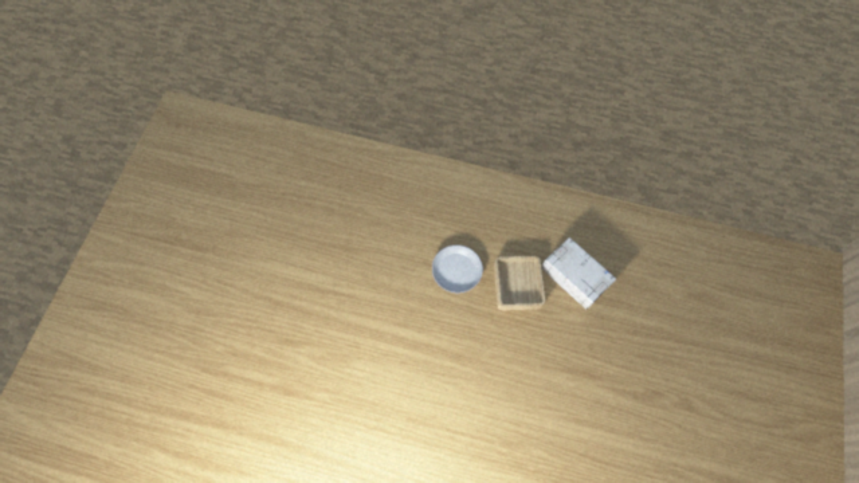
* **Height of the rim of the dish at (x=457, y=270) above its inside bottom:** 0.5 inches
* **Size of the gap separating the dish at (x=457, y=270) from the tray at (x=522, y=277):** 0.9 inches
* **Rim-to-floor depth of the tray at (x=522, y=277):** 0.7 inches
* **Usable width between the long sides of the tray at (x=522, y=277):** 2.7 inches
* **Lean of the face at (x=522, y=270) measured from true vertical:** 90 degrees
